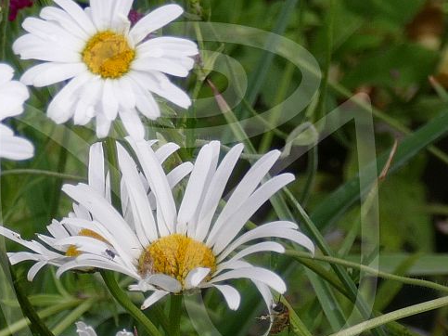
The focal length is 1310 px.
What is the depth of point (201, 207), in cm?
32.8
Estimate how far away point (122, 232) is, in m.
0.32
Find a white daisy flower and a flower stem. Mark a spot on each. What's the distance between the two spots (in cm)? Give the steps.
White daisy flower: pixel (187, 226), depth ~ 32.8 cm
Flower stem: pixel (136, 313), depth ~ 31.0 cm
Difference in the image plane ~ 2.4 cm
Depth difference = 32.8 - 31.0 = 1.8 cm
Straight-line distance = sqrt(difference in the image plane**2 + depth difference**2) = sqrt(2.4**2 + 1.8**2) = 3.0 cm
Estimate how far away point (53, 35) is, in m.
0.31
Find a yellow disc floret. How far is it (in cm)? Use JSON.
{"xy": [176, 257], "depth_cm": 31.7}
